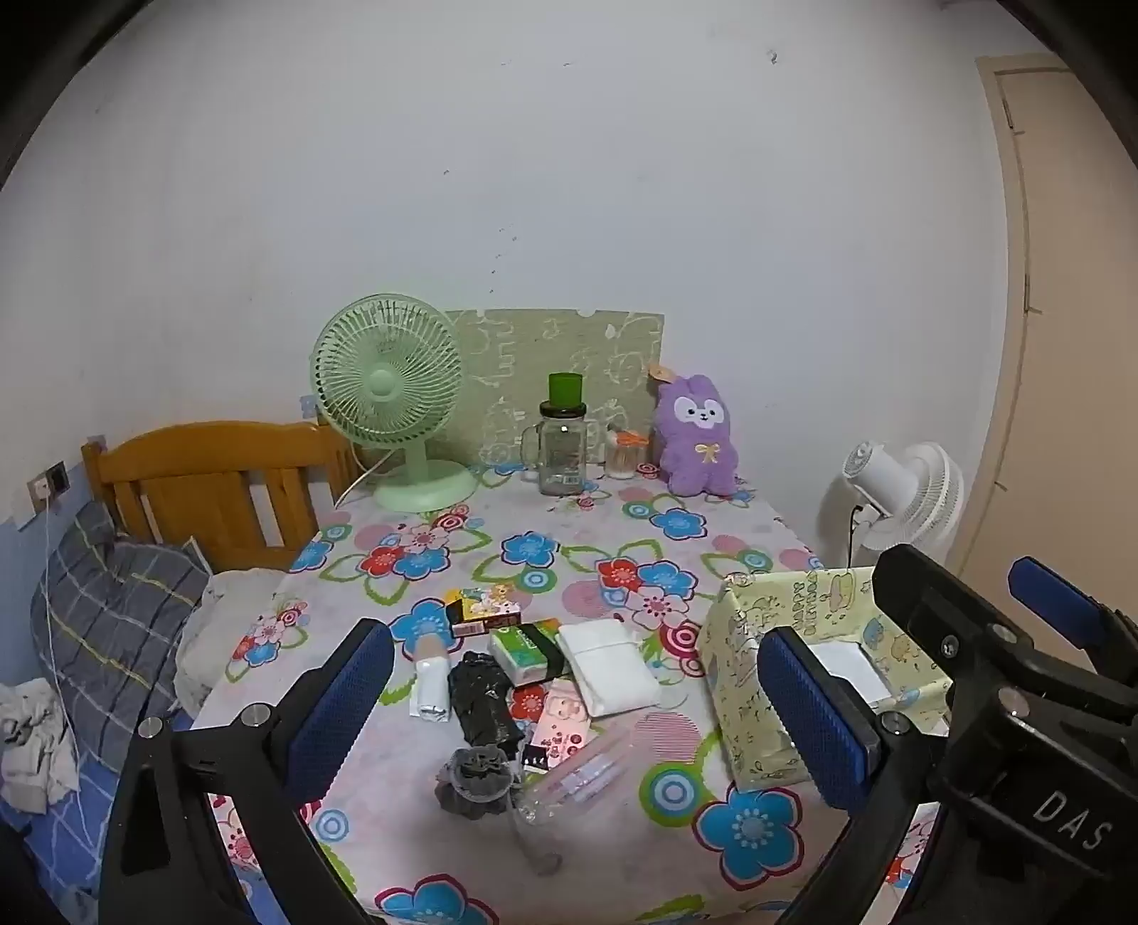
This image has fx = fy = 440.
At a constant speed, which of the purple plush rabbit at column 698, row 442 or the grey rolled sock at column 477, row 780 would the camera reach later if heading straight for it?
the purple plush rabbit

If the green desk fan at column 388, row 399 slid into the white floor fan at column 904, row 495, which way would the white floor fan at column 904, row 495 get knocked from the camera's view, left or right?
right

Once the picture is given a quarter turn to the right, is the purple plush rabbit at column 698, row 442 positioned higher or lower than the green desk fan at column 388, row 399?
lower

